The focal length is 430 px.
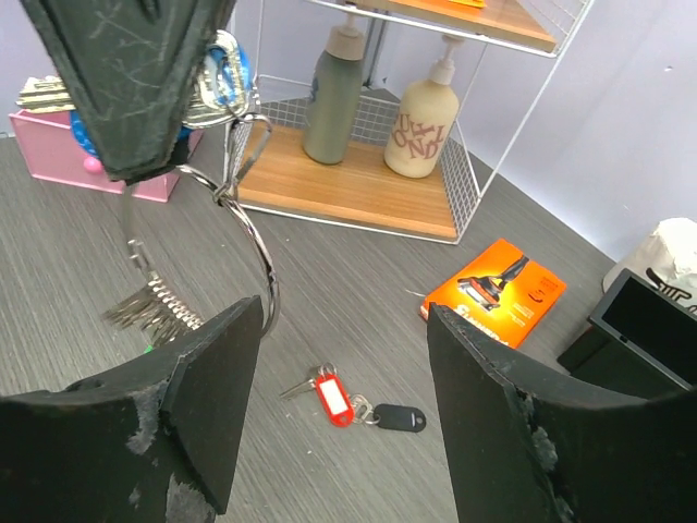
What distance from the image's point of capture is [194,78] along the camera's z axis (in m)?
0.11

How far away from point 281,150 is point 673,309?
0.51m

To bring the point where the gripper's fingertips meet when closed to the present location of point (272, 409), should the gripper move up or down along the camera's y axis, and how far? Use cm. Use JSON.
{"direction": "down", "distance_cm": 10.5}

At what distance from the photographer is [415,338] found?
43.7 cm

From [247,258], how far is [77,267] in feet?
0.53

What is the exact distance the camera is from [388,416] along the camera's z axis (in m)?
0.37

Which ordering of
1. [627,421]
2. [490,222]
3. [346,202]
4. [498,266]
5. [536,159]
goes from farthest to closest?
[536,159]
[490,222]
[346,202]
[498,266]
[627,421]

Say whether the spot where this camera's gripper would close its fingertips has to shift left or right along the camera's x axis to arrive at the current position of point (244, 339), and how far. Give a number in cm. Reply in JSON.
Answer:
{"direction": "left", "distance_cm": 2.9}

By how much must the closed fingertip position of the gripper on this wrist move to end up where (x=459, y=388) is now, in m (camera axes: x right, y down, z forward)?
(0.030, 0.014, -0.043)

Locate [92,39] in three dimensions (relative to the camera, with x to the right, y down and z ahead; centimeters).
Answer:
(-5.8, -5.0, 9.5)

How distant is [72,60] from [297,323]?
340mm

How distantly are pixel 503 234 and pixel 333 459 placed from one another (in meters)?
0.40

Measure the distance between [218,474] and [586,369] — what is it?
42.7cm

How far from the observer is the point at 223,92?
11.3 centimetres

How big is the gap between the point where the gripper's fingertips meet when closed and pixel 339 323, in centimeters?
28.4

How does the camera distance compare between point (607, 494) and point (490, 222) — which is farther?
point (490, 222)

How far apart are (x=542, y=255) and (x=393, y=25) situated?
53.4 cm

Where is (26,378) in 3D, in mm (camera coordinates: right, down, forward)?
(-249, 90, 324)

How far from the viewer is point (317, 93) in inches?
21.08

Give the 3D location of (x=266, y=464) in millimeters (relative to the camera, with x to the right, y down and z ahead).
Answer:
(-64, 154, 322)

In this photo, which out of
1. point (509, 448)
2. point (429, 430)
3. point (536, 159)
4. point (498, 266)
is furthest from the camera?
point (536, 159)

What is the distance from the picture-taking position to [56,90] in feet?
0.33

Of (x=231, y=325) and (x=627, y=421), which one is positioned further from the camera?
(x=231, y=325)

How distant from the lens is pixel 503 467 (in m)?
0.08

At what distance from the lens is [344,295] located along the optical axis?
1.492 feet

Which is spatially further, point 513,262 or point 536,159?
point 536,159

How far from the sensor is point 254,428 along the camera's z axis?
0.34m
